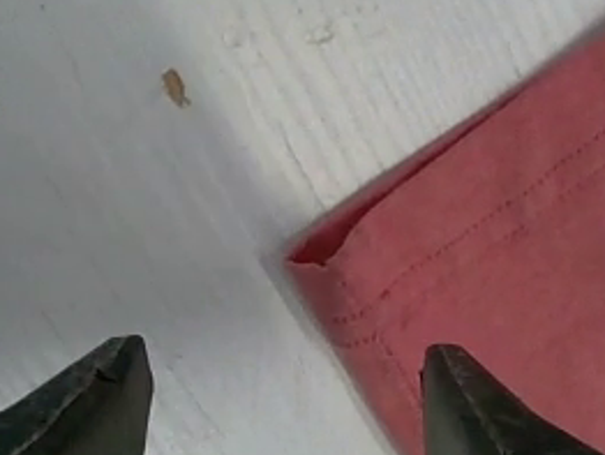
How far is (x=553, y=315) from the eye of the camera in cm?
19.3

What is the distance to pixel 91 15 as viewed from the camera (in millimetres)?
159

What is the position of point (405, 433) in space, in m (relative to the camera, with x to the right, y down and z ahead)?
(0.022, 0.044, 0.191)

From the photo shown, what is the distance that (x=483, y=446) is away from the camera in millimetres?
95

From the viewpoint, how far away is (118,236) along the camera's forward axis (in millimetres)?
170

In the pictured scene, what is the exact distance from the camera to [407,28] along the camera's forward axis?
0.172 metres

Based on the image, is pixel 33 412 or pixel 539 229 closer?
pixel 33 412

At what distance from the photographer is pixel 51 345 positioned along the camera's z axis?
6.76 inches

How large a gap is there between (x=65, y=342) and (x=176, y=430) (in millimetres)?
29

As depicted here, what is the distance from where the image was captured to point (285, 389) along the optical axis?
7.26 inches

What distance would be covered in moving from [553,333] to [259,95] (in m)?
0.082

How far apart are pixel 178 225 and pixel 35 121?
0.104 feet

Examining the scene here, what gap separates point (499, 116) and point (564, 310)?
46mm

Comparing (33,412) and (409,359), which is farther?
(409,359)

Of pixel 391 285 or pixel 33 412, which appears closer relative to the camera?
pixel 33 412

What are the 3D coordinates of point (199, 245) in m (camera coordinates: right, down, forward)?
(-0.020, 0.004, 0.173)

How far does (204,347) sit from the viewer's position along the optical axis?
0.178 m

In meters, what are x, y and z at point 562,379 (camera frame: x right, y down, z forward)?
(0.057, 0.034, 0.198)

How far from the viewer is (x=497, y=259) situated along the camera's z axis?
7.35 inches

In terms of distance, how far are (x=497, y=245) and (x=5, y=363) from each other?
0.100 meters

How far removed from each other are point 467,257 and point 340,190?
0.030 metres
